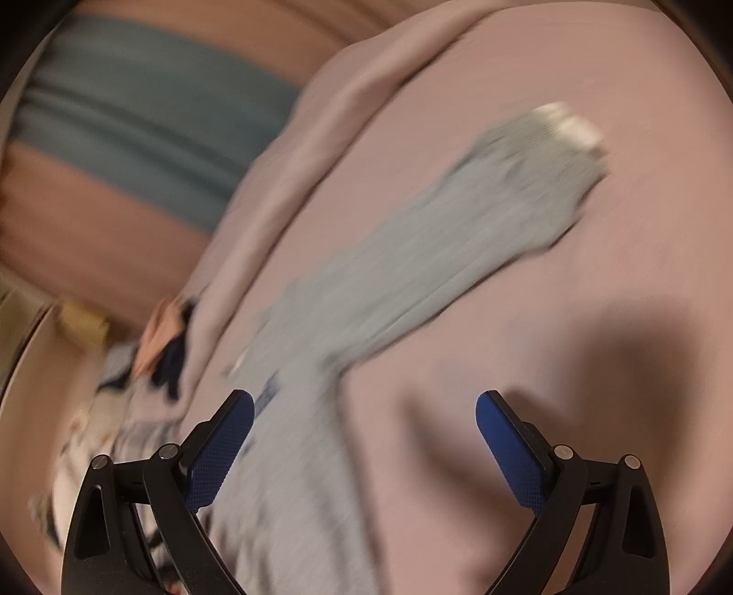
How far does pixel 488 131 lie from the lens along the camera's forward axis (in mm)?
179

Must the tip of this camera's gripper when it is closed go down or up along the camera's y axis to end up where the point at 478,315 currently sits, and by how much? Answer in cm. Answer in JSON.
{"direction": "up", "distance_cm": 3.6}

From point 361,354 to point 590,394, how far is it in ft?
0.524

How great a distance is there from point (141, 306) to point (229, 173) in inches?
38.96

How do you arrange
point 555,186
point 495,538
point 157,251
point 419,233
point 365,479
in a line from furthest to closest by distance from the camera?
point 157,251 → point 419,233 → point 365,479 → point 555,186 → point 495,538

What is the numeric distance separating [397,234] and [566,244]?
0.446 ft

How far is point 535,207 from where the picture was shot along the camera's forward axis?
14.4cm

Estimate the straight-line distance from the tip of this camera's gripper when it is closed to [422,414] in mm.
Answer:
54

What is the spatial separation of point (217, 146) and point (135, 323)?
1218mm

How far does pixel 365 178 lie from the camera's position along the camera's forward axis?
313mm

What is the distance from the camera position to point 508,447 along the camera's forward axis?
0.264ft

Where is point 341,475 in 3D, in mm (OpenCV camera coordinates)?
(-17, 117, 182)

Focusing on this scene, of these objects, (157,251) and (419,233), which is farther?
(157,251)

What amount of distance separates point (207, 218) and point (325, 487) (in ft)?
4.789

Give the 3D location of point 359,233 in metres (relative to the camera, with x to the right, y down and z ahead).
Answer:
(-0.006, -0.081, 0.274)

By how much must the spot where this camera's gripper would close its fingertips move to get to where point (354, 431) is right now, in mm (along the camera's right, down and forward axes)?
(-9, 47, 61)

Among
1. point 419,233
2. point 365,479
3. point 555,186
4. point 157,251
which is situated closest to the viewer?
point 555,186

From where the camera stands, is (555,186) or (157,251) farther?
(157,251)

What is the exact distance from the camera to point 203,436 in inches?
2.96

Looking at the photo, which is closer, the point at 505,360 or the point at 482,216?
the point at 505,360

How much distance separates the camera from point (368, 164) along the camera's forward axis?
12.67 inches

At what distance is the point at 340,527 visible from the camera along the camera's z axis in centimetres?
16.4

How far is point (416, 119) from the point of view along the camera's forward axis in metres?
0.276

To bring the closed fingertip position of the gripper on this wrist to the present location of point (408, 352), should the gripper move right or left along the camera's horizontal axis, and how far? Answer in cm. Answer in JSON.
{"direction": "right", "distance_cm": 2.8}

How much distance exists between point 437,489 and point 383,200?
250mm

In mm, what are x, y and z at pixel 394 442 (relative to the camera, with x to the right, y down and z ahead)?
(18, 83, 169)

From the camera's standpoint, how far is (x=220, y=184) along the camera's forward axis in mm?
1151
